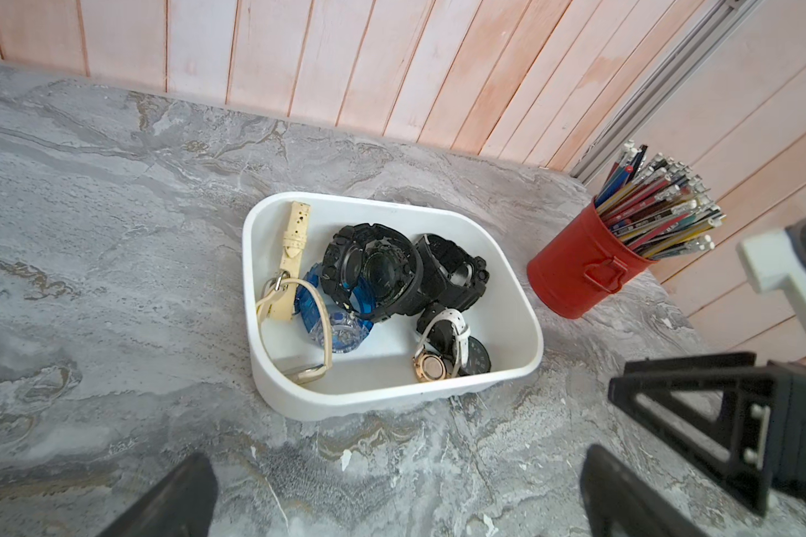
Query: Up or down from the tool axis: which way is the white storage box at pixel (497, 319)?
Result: Down
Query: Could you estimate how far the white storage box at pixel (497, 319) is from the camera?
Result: 355mm
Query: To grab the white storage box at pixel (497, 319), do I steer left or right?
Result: Right
